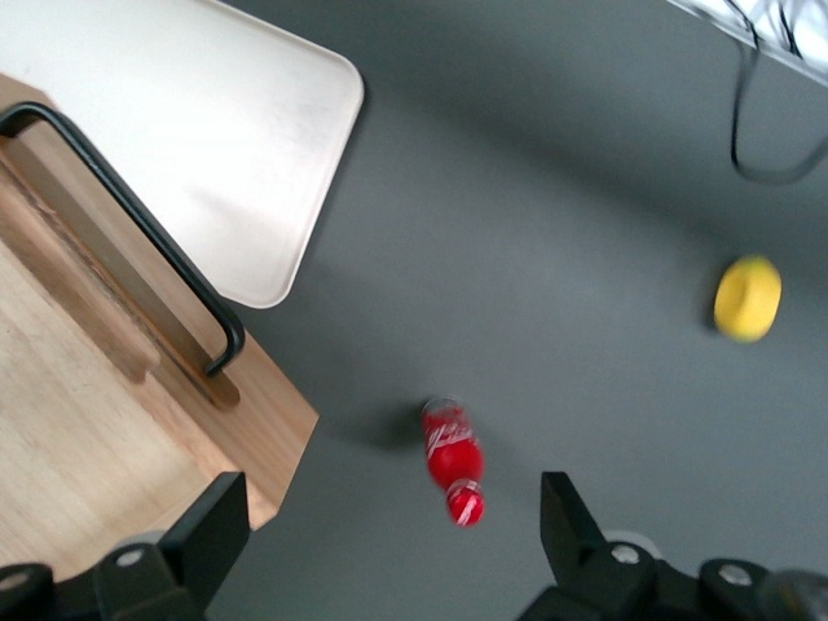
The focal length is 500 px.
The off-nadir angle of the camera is 10 degrees.
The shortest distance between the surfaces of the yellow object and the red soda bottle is 293 mm.
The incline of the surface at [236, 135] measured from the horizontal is 1 degree.
